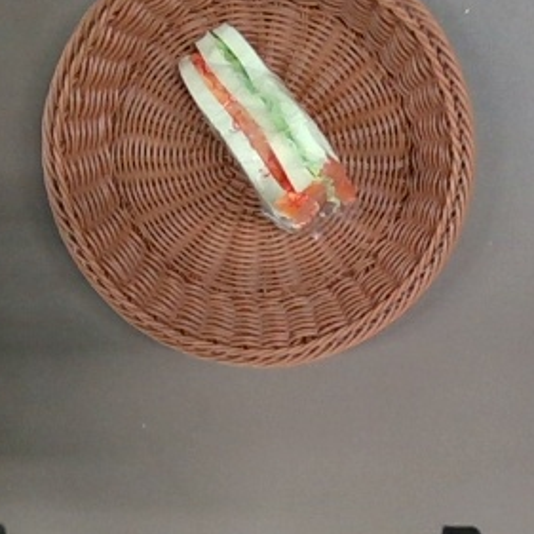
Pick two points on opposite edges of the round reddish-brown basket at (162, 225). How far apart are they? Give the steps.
Physical size ≈ 29.0 cm
Edge pixels: (44, 147), (472, 147)
Size in the image = 472 - 44 = 428 px
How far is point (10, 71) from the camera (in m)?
0.541
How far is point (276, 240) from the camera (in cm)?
55.9
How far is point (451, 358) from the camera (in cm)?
59.7
